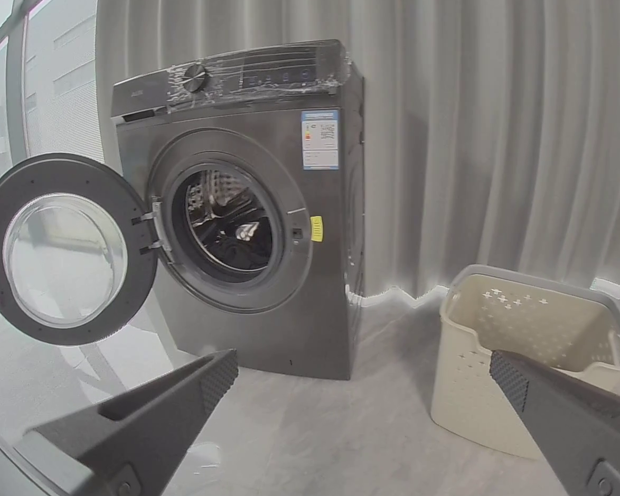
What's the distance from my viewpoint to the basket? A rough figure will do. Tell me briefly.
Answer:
Seen from the camera, the basket lies at a depth of 55 cm.
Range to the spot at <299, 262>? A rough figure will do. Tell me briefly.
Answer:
Seen from the camera, the spot at <299, 262> lies at a depth of 61 cm.
